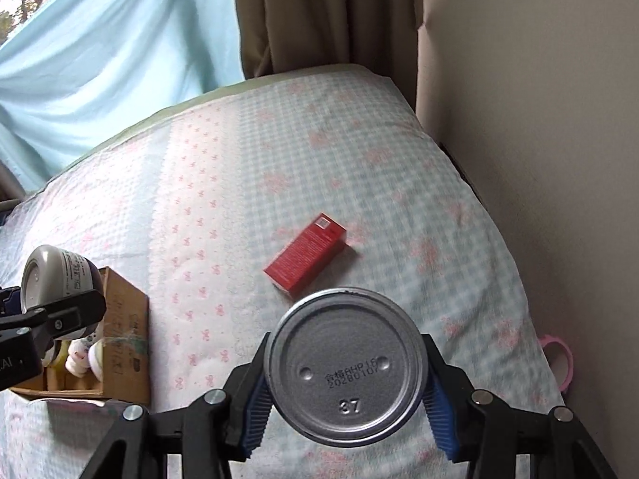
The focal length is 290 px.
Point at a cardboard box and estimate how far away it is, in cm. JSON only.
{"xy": [126, 320], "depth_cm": 29.2}
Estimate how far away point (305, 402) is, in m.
0.082
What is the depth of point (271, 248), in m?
0.386
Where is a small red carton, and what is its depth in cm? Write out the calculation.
Location: (310, 252)
Endpoints: (276, 286), (338, 224)
Apparent span = √((338 − 276)² + (286 − 224)²) = 88 px
Physical span ≈ 10.5 cm
Distance from the camera = focal length × physical span / apparent span = 290 × 10.5 / 88 = 34.6 cm
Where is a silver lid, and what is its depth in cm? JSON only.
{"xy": [344, 356], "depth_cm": 8.4}
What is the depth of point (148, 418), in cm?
6.1
